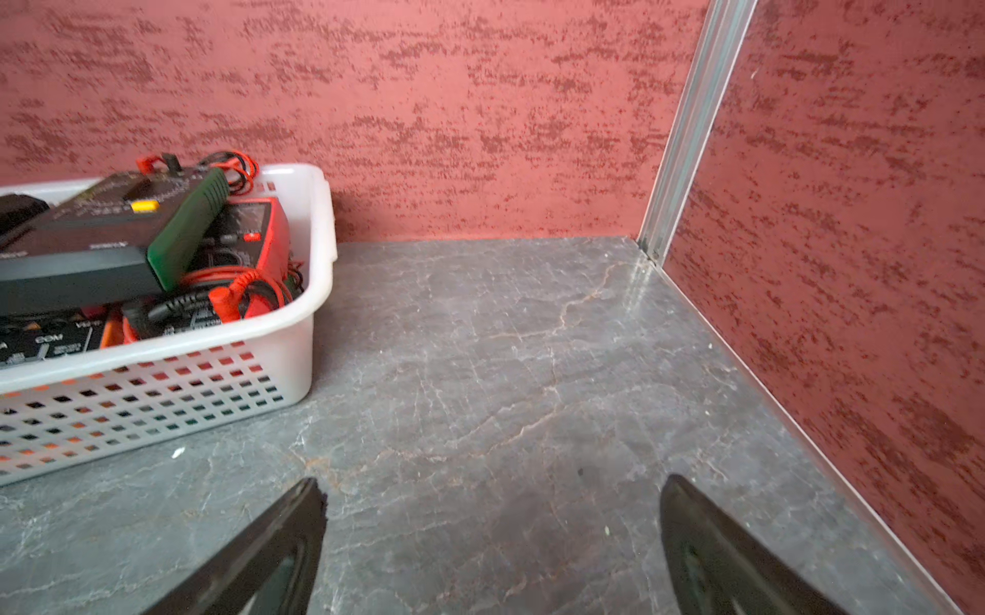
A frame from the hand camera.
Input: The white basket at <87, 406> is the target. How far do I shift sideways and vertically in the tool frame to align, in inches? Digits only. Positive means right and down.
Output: (-8.7, 1.8)
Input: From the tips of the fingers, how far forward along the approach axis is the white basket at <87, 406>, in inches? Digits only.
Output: 3.2
